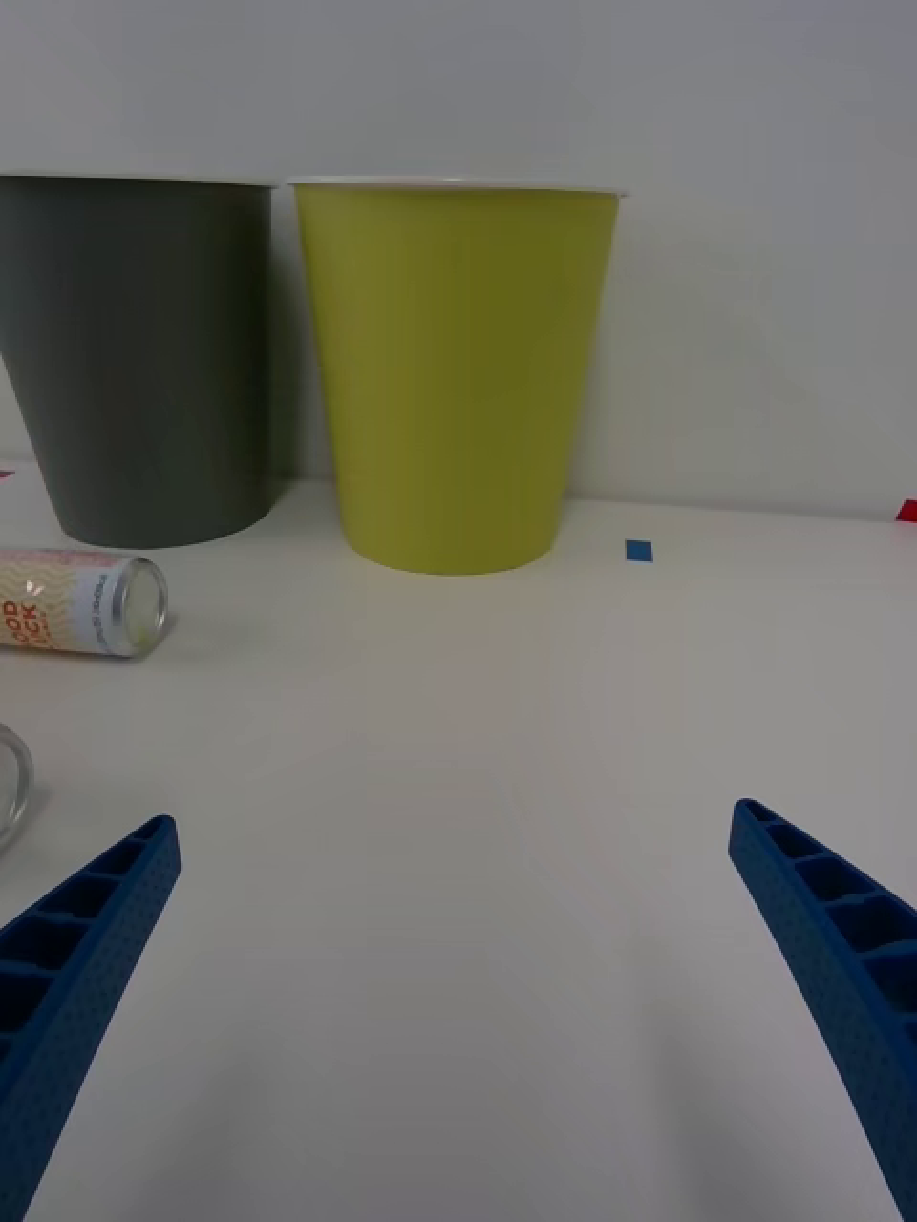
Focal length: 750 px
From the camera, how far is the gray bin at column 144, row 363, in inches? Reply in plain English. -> The distance between the lens and the gray bin at column 144, row 363 is 18.0 in.
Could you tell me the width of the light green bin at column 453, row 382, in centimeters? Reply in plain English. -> The light green bin at column 453, row 382 has a width of 16.9 cm.
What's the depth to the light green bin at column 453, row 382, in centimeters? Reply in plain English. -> The distance from the camera to the light green bin at column 453, row 382 is 43.2 cm.
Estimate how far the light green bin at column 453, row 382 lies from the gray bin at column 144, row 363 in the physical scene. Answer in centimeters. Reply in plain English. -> The actual distance between the gray bin at column 144, row 363 and the light green bin at column 453, row 382 is close to 19.3 cm.
